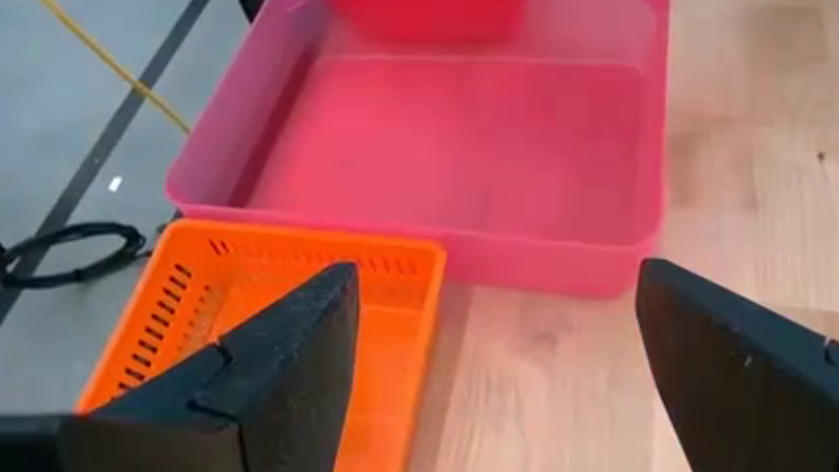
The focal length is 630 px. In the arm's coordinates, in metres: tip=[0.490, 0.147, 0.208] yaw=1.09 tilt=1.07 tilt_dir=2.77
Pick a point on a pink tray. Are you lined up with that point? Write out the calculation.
Pink tray: pixel (438, 106)
Where the gripper would land if lowered vertically: below the image
Gap right in the image: about -0.048 m
Gap up in the image: about 0.252 m
Image right, in the arm's axes = (cos(yaw), sin(yaw)) = (cos(1.09), sin(1.09)) = (0.462, 0.887)
Image up, in the arm's axes = (-sin(yaw), cos(yaw)) = (-0.887, 0.462)
Move = gap right * image right + gap up * image up = -0.048 * (0.462, 0.887) + 0.252 * (-0.887, 0.462) = (-0.246, 0.074) m
New position = tip + move = (0.490, 0.147) + (-0.246, 0.074) = (0.244, 0.221) m
Length of the move = sqrt((-0.246)^2 + 0.074^2) = 0.257 m
Lined up (within 0.02 m)? 0.257 >= 0.02, so no
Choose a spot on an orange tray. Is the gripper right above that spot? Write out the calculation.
Orange tray: pixel (225, 266)
Where the gripper would land if lowered vertically: below the image
Gap right in the image: about -0.164 m
Gap up in the image: about 0.129 m
Image right, in the arm's axes = (cos(yaw), sin(yaw)) = (cos(1.09), sin(1.09)) = (0.462, 0.887)
Image up, in the arm's axes = (-sin(yaw), cos(yaw)) = (-0.887, 0.462)
Move = gap right * image right + gap up * image up = -0.164 * (0.462, 0.887) + 0.129 * (-0.887, 0.462) = (-0.190, -0.086) m
New position = tip + move = (0.490, 0.147) + (-0.190, -0.086) = (0.300, 0.061) m
Length of the move = sqrt((-0.190)^2 + (-0.086)^2) = 0.209 m
Lined up (within 0.02 m)? 0.209 >= 0.02, so no
